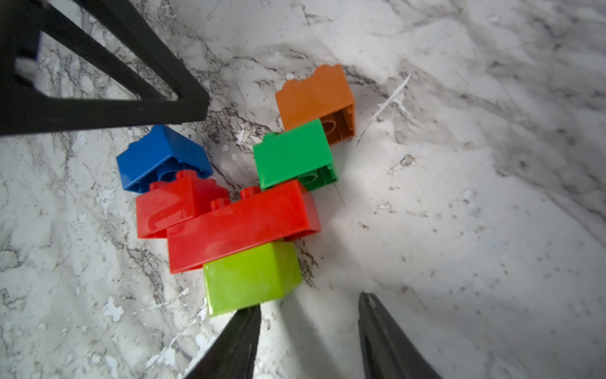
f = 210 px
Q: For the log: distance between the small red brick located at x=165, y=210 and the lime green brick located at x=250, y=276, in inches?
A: approx. 1.8 in
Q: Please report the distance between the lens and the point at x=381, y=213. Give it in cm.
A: approx. 10.6 cm
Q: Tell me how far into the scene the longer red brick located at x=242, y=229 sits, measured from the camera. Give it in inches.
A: approx. 3.2 in
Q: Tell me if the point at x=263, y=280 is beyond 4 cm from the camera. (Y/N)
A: Y
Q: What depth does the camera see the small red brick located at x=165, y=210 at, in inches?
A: approx. 3.5 in
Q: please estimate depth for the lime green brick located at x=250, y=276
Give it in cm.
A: approx. 7.9 cm
